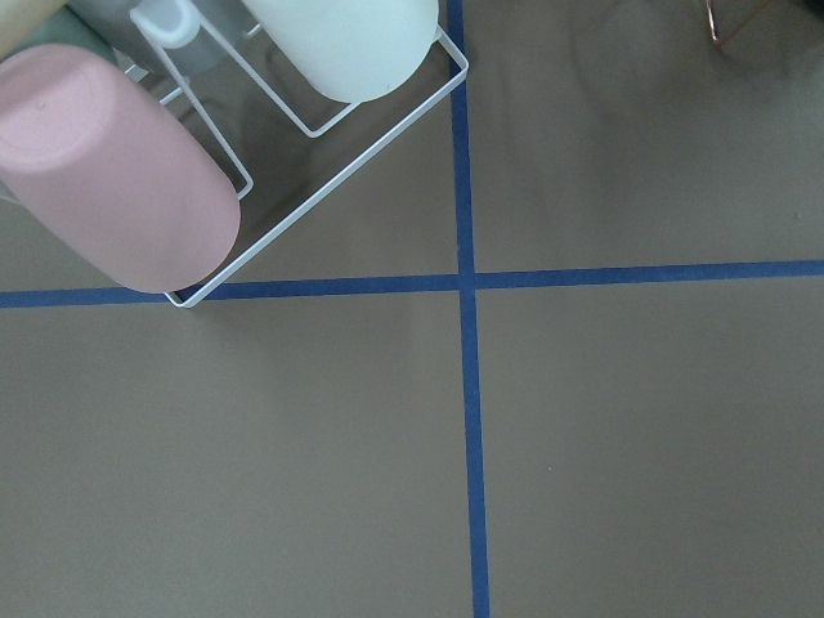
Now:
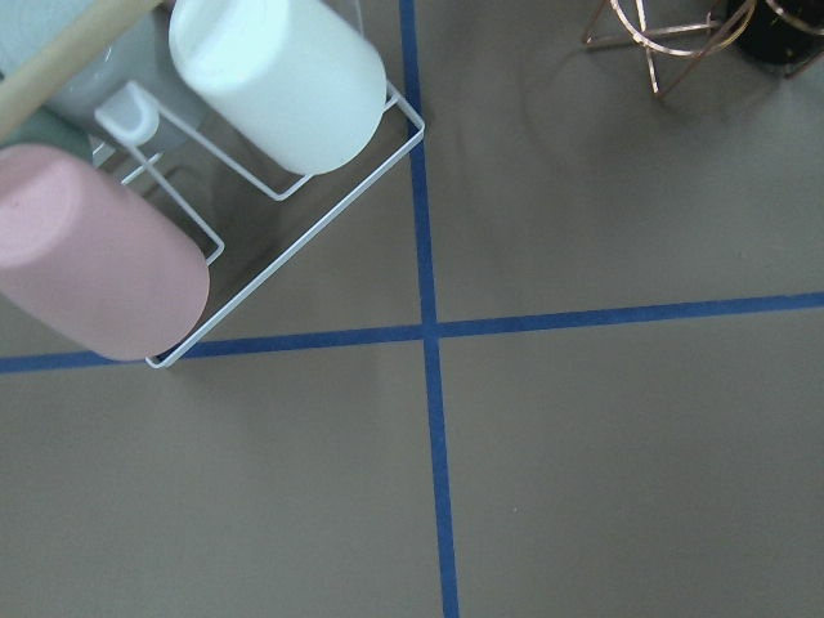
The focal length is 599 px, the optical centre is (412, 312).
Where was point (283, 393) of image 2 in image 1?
[310, 340]
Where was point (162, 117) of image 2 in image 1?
[201, 25]
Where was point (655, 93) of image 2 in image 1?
[714, 41]
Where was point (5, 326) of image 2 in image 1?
[23, 260]
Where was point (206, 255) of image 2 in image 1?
[237, 189]
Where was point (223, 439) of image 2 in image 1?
[246, 386]
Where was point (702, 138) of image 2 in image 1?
[761, 89]
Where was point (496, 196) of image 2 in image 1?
[541, 142]
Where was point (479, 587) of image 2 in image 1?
[506, 548]
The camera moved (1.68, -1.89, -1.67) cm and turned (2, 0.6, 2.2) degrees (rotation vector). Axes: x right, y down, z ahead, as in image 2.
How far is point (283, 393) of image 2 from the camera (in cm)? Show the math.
In image 1: (310, 340)
Lens distortion: small
Without the rotation = (310, 340) rotated by (-2, -0.6, -2.2) degrees = (305, 365)
Shift in y = 365 - 393 = -28 px
Pixels from centre = 365 - 312 = 53 px
Depth = (focal length · move down - pixels from centre · move ahead) / shift = (599 · (-1.89) - 53 · (-1.67)) / (-28) = (-1132.11 - (-88.51)) / (-28) = -1043.6 / (-28) = 37.3 cm
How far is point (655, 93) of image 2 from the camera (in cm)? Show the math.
In image 1: (714, 41)
Lens distortion: small
Without the rotation = (714, 41) rotated by (-2, -0.6, -2.2) degrees = (692, 56)
Shift in x = 692 - 655 = 37 px
Pixels from centre = 692 - 412 = 280 px
Depth = (focal length · move right - pixels from centre · move ahead) / shift = (599 · 1.68 - 280 · (-1.67)) / 37 = (1006.32 - (-467.6)) / 37 = 1473.92 / 37 = 39.8 cm
